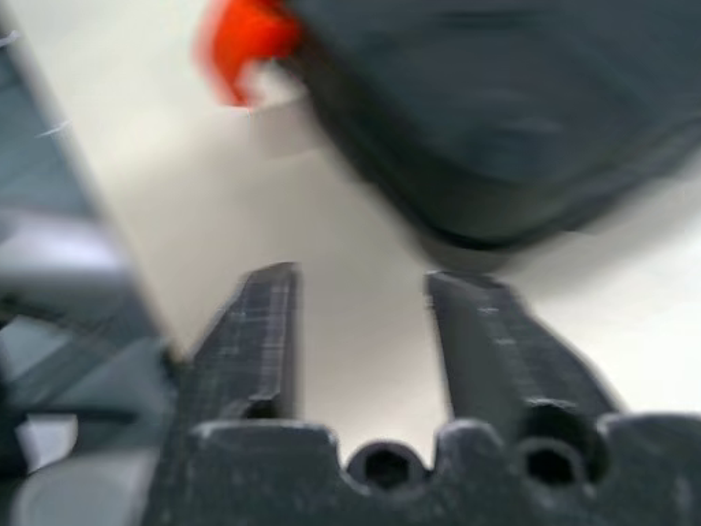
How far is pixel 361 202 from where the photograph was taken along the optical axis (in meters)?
0.216

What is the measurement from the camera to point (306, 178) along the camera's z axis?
21.9 cm

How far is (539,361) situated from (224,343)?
44 mm

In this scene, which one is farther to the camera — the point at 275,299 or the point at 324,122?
the point at 324,122

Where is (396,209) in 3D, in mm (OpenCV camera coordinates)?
(18, -21, 209)

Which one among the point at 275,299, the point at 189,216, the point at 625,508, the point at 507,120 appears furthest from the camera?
the point at 189,216

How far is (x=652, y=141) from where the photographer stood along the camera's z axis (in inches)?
7.13

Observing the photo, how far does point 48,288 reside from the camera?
0.415 metres

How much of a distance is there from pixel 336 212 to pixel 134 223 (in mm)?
83

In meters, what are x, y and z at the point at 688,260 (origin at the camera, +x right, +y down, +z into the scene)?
(0.120, -0.001, 0.196)

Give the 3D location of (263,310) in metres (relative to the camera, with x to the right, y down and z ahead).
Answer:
(-0.013, 0.007, 0.082)

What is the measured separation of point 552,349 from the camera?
7.8 centimetres

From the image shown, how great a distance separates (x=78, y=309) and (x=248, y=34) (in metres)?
0.325

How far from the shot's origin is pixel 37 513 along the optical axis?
29.7 cm

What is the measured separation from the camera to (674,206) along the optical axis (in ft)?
0.675

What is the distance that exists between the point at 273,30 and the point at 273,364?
181 millimetres

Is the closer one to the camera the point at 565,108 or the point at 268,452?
the point at 268,452

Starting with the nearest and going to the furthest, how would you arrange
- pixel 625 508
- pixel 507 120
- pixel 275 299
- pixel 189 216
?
pixel 625 508 < pixel 275 299 < pixel 507 120 < pixel 189 216

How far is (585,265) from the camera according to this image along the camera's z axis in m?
0.198

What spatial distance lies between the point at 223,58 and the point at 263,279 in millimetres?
164

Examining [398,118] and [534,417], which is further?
[398,118]

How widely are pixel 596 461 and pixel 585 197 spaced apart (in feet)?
0.466

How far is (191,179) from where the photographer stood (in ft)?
0.724
